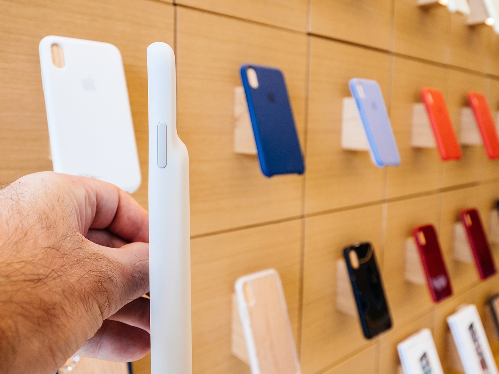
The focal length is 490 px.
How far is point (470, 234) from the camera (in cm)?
104.3
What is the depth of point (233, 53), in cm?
63.9
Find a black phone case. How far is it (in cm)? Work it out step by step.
Location: (368, 290)
Endpoints: (358, 244), (377, 334)
Apparent size = √((377 - 358)² + (334 - 244)²) = 92 px
True size ≈ 14.7 cm
Distance = focal length · true size / apparent size = 490 · 14.7 / 92 = 78.3 cm
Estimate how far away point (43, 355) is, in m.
0.312
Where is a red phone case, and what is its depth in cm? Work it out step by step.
Location: (432, 262)
Endpoints: (422, 226), (442, 298)
Apparent size = √((442 - 422)² + (298 - 226)²) = 75 px
True size ≈ 13.9 cm
Distance = focal length · true size / apparent size = 490 · 13.9 / 75 = 90.8 cm
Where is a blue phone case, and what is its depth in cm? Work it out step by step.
Location: (273, 123)
Endpoints: (258, 65), (286, 173)
Apparent size = √((286 - 258)² + (173 - 65)²) = 112 px
True size ≈ 14.0 cm
Distance = focal length · true size / apparent size = 490 · 14.0 / 112 = 61.2 cm
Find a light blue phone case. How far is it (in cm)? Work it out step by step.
Location: (375, 121)
Endpoints: (361, 78), (392, 166)
Apparent size = √((392 - 361)² + (166 - 78)²) = 93 px
True size ≈ 14.0 cm
Distance = focal length · true size / apparent size = 490 · 14.0 / 93 = 73.8 cm
